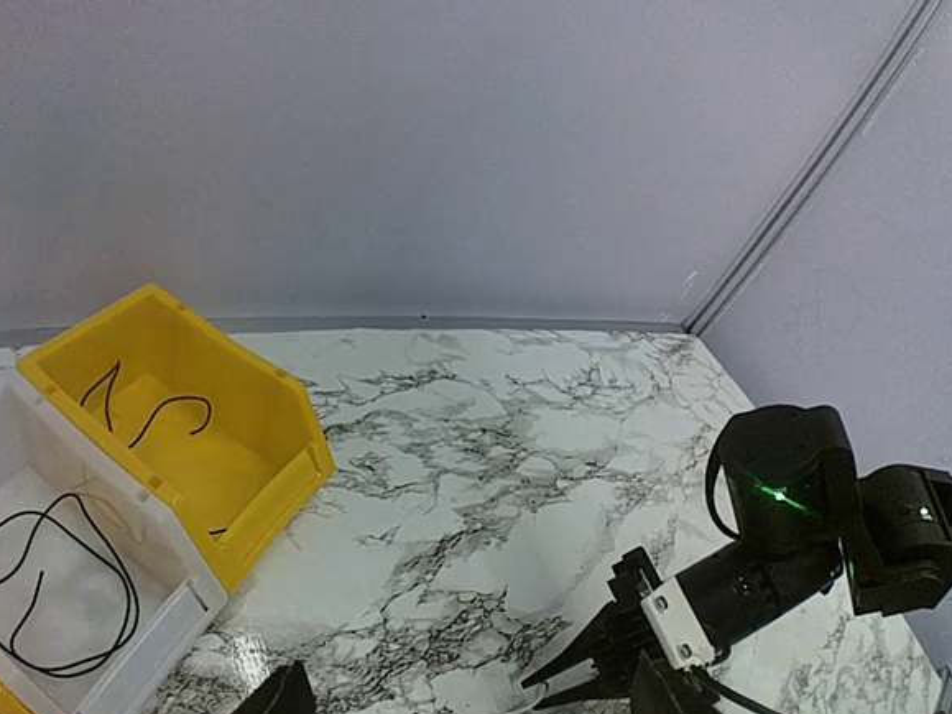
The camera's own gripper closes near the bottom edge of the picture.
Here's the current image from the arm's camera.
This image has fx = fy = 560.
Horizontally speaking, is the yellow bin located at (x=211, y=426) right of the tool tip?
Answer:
no
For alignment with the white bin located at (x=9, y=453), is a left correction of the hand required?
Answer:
yes
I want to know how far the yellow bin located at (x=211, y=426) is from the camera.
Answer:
37.0 centimeters
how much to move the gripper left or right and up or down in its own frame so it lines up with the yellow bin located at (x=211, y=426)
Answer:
18.6 centimeters left, 8.1 centimeters down
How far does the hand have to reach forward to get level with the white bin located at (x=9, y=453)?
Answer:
16.2 centimeters
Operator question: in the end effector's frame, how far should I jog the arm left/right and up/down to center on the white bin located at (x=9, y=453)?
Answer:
28.3 centimeters left, 4.8 centimeters down
